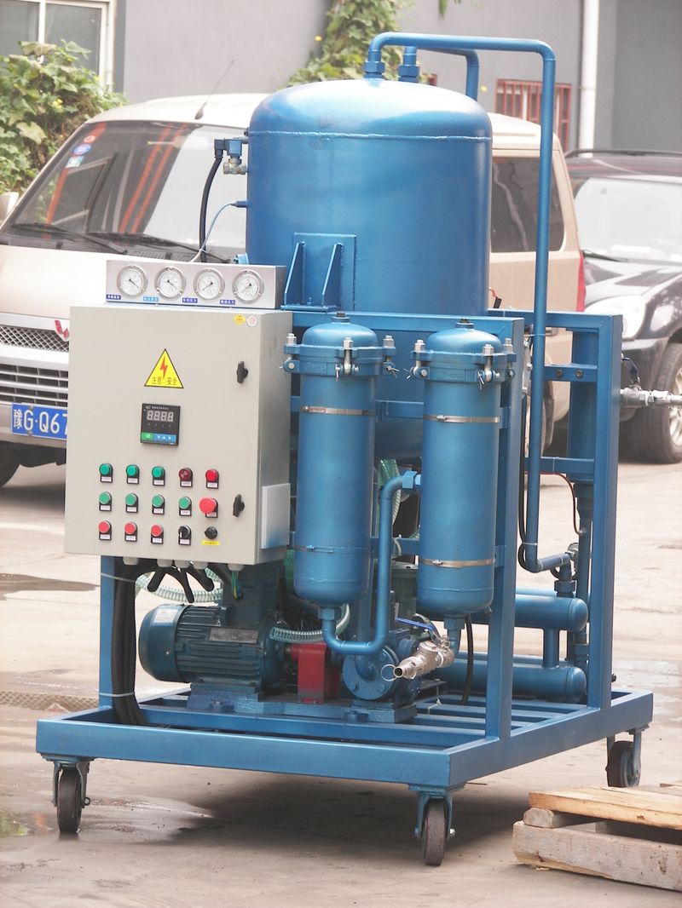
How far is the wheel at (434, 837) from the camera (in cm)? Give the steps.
Opposite edges: (435, 799), (433, 867)
Physical size ≈ 16.0 cm
Size in the image = √((435 − 433)² + (867 − 799)²) = 68 px
Focal length ≈ 4670 px
Depth = focal length × physical size ÷ size in the image = 4670 × 16.0 ÷ 68 = 1098.8 cm
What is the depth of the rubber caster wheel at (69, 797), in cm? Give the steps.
Opposite edges: (69, 766), (69, 836)
Physical size ≈ 17.1 cm
Size in the image = 836 − 766 = 70 px
Depth = focal length × physical size ÷ size in the image = 4670 × 17.1 ÷ 70 = 1140.8 cm
